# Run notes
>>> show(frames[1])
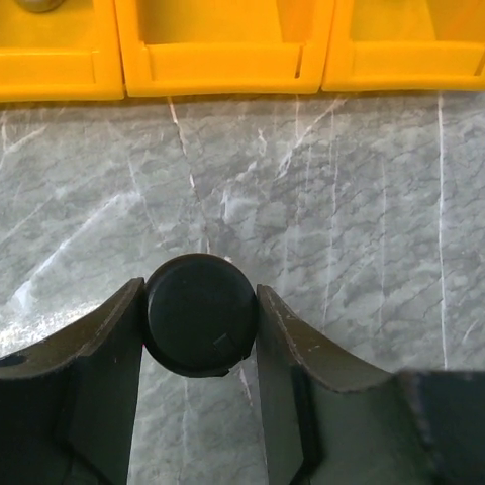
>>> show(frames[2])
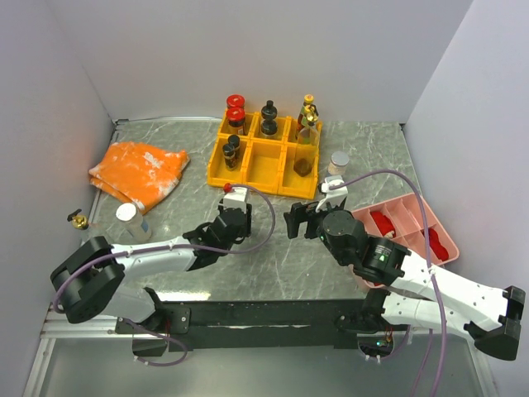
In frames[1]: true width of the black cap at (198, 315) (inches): 1.4
